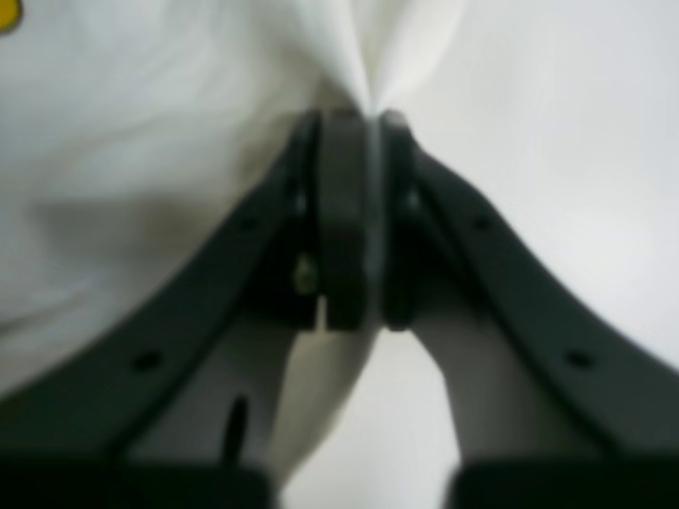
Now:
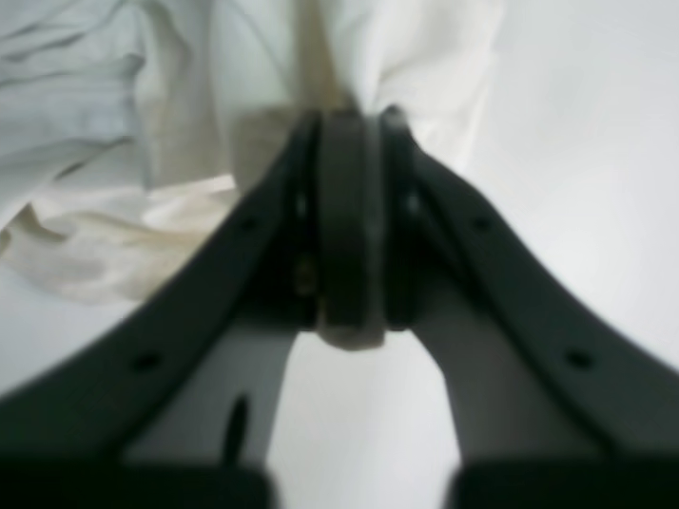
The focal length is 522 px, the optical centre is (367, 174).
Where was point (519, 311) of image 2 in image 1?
on the gripper
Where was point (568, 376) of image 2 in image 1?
on the gripper
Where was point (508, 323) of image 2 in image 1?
on the gripper
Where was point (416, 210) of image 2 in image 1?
on the gripper
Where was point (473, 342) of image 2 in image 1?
on the gripper
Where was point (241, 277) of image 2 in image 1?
on the gripper
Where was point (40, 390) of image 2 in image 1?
on the gripper
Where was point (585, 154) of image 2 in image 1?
out of view
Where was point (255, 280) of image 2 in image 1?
on the gripper
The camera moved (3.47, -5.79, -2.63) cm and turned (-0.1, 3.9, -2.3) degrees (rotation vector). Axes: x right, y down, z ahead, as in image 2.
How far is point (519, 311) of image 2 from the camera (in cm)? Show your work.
Same point in image 1: it moves with the camera, so can't triangulate
Depth: about 6.5 cm
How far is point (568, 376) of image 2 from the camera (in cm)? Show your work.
Same point in image 1: it moves with the camera, so can't triangulate
Depth: about 5.5 cm
